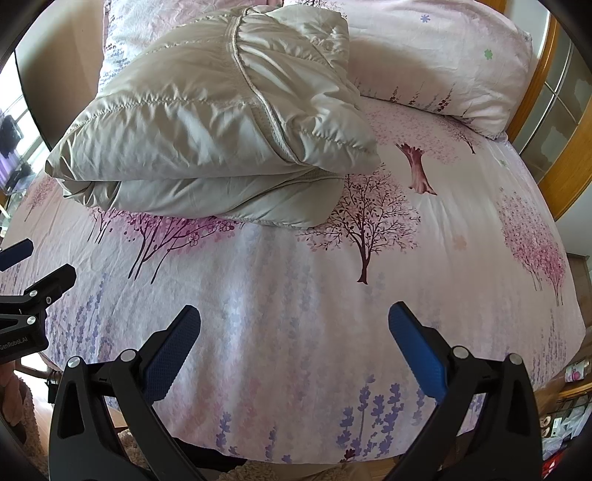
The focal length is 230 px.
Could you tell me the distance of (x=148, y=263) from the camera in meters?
0.173

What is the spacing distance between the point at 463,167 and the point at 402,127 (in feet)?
0.381

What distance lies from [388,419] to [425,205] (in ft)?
0.688

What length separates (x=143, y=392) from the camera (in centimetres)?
4.9

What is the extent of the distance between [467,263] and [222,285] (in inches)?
9.17

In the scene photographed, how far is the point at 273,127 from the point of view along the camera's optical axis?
11.5cm

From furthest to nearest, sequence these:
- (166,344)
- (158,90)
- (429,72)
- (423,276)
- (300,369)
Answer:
(429,72), (423,276), (300,369), (158,90), (166,344)

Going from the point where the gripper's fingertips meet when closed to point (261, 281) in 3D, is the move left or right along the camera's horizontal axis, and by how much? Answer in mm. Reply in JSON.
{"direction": "left", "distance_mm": 25}

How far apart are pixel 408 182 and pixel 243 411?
0.889 feet

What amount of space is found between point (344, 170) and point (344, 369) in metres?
0.134

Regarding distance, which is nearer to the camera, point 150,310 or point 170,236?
point 150,310

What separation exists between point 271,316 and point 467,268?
19.4 cm

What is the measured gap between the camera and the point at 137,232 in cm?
18.9

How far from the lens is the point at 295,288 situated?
0.168 meters

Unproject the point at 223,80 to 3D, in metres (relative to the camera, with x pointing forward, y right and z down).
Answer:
(0.111, -0.043, -0.100)

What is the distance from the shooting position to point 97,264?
16.8 cm

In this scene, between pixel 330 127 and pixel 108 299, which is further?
pixel 108 299

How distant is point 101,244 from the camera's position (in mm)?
180

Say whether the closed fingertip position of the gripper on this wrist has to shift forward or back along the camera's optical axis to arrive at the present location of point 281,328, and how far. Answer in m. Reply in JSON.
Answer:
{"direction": "forward", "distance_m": 0.023}

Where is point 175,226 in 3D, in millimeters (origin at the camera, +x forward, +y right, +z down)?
(194, -111, -13)

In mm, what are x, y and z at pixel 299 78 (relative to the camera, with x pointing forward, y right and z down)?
(127, 4, -111)

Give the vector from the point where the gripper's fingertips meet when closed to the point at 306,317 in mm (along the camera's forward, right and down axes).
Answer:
(28, 8, 18)

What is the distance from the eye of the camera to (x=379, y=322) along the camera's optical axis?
0.511 feet

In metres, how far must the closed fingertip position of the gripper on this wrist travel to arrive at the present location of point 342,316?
0.049

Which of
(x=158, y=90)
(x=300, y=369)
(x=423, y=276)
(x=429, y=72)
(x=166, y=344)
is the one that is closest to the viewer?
(x=166, y=344)

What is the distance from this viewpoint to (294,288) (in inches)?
6.62

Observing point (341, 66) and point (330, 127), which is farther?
point (341, 66)
